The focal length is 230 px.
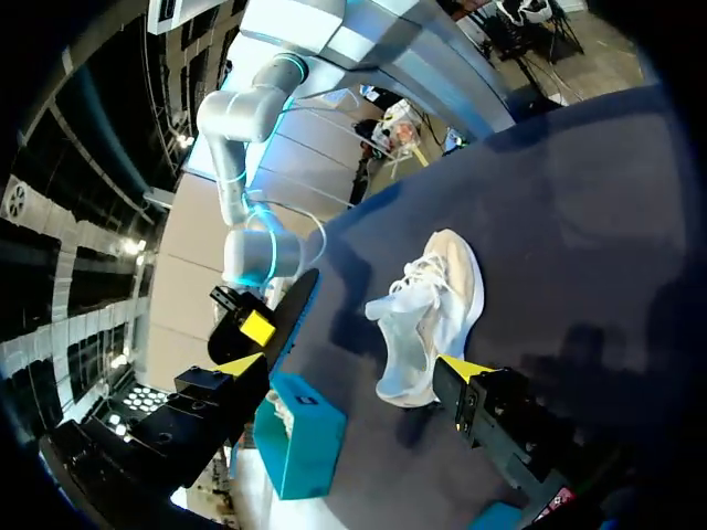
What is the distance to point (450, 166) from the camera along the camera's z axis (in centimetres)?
45.8

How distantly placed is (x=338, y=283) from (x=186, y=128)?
7.171m

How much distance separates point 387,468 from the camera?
33.7cm

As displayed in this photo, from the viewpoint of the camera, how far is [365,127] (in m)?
2.335

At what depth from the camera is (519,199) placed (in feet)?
0.969

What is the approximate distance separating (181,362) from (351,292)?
2.421m

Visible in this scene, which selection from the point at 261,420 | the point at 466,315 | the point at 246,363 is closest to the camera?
the point at 246,363

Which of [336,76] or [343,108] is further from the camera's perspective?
[343,108]

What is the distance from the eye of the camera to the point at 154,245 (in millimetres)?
5077

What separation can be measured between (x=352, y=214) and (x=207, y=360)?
231.6 cm

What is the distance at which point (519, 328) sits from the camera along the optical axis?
252mm

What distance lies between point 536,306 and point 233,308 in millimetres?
399

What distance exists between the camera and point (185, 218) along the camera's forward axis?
5.831 feet

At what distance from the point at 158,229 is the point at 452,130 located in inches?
295.89

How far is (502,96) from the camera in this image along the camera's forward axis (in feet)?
1.627

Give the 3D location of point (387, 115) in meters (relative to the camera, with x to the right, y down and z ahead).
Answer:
(0.390, -1.698, 2.127)

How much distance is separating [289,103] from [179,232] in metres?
1.550

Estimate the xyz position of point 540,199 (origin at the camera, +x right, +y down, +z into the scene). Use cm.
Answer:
(29.1, -11.0, 26.0)

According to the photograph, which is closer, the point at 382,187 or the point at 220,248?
the point at 220,248

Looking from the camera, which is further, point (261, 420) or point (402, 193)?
point (261, 420)

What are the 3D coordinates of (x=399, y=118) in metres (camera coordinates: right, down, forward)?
(0.472, -1.501, 1.921)

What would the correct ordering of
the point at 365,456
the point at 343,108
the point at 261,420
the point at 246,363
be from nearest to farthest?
the point at 246,363 → the point at 365,456 → the point at 261,420 → the point at 343,108

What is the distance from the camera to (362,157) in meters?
2.735
